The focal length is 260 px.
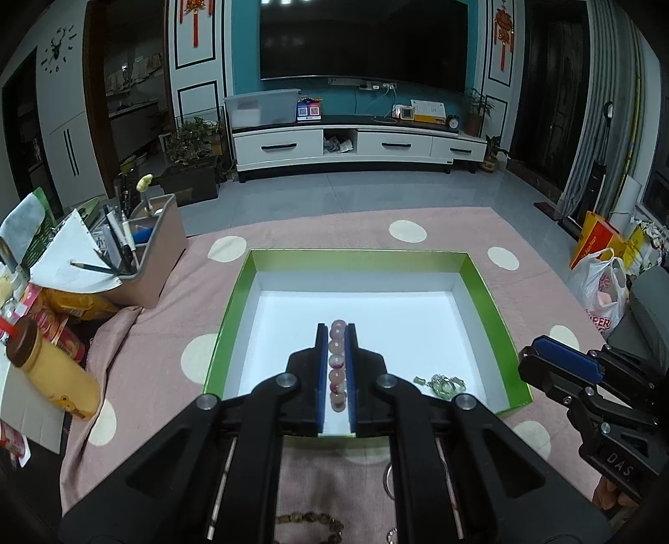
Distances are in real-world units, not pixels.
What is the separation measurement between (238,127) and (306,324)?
63.09 inches

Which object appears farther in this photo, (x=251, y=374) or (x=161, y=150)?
(x=161, y=150)

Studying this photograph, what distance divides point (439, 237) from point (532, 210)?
1858mm

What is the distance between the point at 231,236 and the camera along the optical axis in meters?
0.44

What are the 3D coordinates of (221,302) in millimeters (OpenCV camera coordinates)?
(-155, 52, 327)

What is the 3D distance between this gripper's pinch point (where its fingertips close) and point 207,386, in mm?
123

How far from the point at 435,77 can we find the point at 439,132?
1.748 ft

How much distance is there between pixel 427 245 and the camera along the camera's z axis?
0.43 m

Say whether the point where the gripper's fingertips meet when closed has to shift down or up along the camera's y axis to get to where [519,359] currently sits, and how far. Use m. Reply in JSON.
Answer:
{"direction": "down", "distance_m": 0.025}

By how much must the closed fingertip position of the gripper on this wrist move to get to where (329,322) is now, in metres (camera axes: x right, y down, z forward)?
(-0.005, 0.035, 0.177)

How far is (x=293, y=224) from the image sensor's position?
1.504ft

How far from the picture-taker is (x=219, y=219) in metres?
1.34

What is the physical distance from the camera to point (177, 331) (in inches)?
11.24

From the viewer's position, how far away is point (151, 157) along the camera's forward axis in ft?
8.51

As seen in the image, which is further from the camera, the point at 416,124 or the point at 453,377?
the point at 416,124

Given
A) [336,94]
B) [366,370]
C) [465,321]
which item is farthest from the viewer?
[336,94]

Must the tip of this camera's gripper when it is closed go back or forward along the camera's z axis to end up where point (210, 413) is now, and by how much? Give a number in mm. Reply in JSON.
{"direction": "back", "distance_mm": 68}

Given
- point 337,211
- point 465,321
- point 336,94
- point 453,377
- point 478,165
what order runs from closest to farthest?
point 453,377, point 465,321, point 337,211, point 336,94, point 478,165

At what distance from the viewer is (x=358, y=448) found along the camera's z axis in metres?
0.20

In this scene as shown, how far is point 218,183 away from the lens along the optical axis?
1.65 metres

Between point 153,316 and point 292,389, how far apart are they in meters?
0.34

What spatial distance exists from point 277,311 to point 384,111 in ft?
6.68

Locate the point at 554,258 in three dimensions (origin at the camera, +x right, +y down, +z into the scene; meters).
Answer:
(1.342, -0.041, 1.140)

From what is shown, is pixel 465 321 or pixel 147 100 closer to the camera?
pixel 465 321

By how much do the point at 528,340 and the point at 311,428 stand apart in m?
0.35

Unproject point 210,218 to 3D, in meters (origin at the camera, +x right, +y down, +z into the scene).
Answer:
(-0.708, -0.267, 1.341)

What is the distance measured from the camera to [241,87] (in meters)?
1.47
